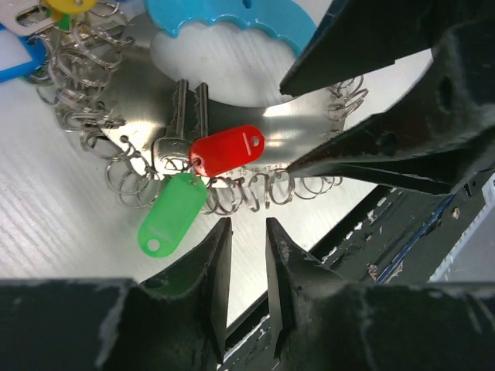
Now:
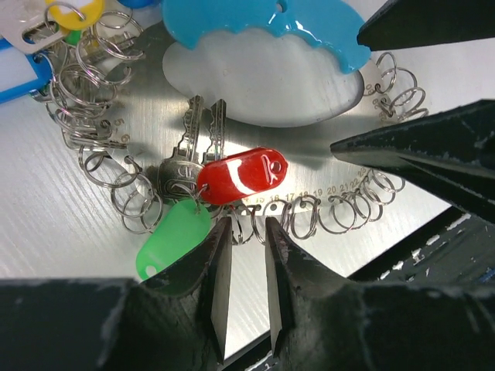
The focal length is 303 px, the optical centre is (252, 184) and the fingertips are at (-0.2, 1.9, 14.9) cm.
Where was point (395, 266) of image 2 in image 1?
[356, 226]
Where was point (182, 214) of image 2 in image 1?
[178, 186]
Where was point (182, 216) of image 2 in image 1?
[179, 188]
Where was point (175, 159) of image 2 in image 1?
[168, 137]
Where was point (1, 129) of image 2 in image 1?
out of view
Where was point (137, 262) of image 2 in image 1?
[139, 237]
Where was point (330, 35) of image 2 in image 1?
[286, 30]
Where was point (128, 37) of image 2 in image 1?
[115, 25]
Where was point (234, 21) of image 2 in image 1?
[208, 14]
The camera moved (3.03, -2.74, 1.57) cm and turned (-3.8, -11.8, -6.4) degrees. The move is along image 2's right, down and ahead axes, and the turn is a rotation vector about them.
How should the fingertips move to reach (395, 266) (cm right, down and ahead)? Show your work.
Match in image 1: (356, 226)
Lens distortion: small
Without the rotation = (356, 226) rotated by (3.8, 11.8, 6.4) degrees = (426, 225)
Disparity in y = 225 - 266 = -41 px
Pixels from centre = 225 - 184 = 41 px
Depth = (focal length * move down - pixels from centre * move ahead) / disparity = (303 * (-2.74) - 41 * 1.57) / (-41) = (-830.22 - 64.37) / (-41) = -894.59 / (-41) = 21.8 cm
Right of the camera = (x - centre x) * depth / focal length = (395 - 252) * 21.8 / 303 = 10.3 cm
Down from the camera = (y - centre y) * depth / focal length = (266 - 184) * 21.8 / 303 = 5.9 cm
From the fingertips = (right, down, depth) - fingertips = (10.3, 5.9, 21.8) - (-0.2, 1.9, 14.9) = (10.5, 4.0, 6.9) cm
Would the fingertips close on that exact spot? no
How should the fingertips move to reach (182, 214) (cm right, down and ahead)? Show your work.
Match in image 1: (178, 186)
Lens distortion: small
Without the rotation = (178, 186) rotated by (3.8, 11.8, 6.4) degrees = (243, 161)
Disparity in x = 243 - 182 = 61 px
Pixels from centre = 243 - 252 = -9 px
Depth = (focal length * move right - pixels from centre * move ahead) / disparity = (303 * 3.03 - (-9) * 1.57) / 61 = (918.09 - (-14.13)) / 61 = 932.22 / 61 = 15.3 cm
Right of the camera = (x - centre x) * depth / focal length = (182 - 252) * 15.3 / 303 = -3.5 cm
Down from the camera = (y - centre y) * depth / focal length = (214 - 184) * 15.3 / 303 = 1.5 cm
From the fingertips = (right, down, depth) - fingertips = (-3.5, 1.5, 15.3) - (-0.2, 1.9, 14.9) = (-3.3, -0.4, 0.4) cm
Would the fingertips close on that exact spot? maybe
